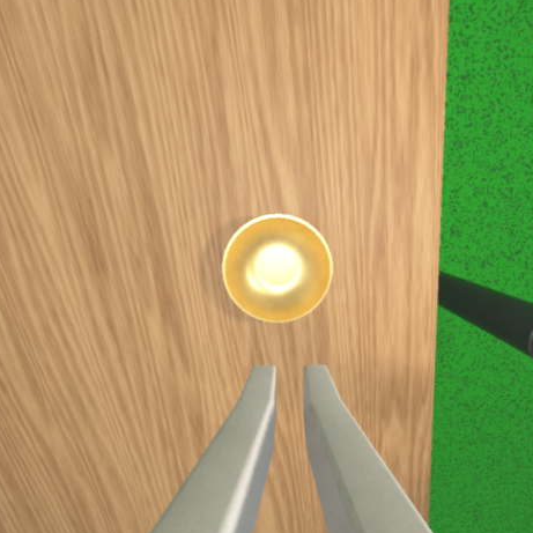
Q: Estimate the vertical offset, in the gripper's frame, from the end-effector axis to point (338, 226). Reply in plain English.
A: Jog 3.9 cm up.
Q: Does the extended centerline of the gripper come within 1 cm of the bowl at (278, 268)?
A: Nope.
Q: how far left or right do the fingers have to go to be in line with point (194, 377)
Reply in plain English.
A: Should be 15.7 cm left.
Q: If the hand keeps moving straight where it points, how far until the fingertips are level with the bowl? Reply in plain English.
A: 33.0 cm along the approach axis.
